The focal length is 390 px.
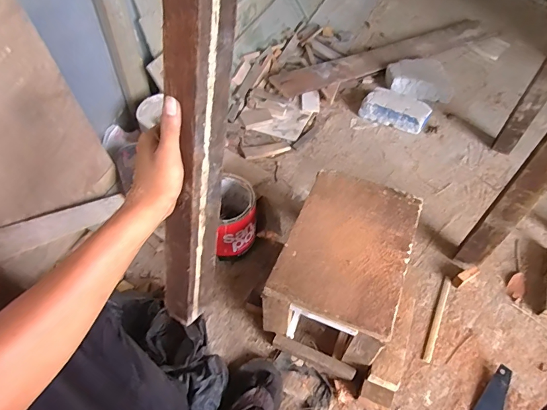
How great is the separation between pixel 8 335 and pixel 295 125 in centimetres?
103.8

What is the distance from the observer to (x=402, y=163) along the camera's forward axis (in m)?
1.182

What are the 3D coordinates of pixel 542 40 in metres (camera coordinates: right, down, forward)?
(1.146, -0.704, 1.656)

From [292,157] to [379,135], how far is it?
305mm

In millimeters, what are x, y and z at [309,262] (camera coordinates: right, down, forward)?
(65, 105, 711)

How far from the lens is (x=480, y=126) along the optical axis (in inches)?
50.86

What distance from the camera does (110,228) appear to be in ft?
1.337

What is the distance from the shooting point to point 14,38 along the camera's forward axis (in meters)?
0.720

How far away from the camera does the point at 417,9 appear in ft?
5.855

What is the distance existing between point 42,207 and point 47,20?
0.411 meters

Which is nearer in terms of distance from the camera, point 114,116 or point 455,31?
point 114,116

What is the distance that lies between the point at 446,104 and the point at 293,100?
539mm

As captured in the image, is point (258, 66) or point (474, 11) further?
point (474, 11)

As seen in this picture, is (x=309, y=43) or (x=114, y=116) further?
(x=309, y=43)

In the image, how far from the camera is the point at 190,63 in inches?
14.60

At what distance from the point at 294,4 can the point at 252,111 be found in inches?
26.50

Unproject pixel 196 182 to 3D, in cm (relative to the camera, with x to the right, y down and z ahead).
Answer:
(-8.8, -2.6, 44.3)

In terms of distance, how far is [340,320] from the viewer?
64.4 centimetres

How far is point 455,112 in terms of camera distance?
52.55 inches

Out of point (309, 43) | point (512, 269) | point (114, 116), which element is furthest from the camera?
point (309, 43)

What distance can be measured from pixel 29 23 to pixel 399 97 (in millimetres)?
1026

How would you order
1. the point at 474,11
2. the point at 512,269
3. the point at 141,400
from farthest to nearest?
the point at 474,11
the point at 512,269
the point at 141,400

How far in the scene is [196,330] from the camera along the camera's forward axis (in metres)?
0.753
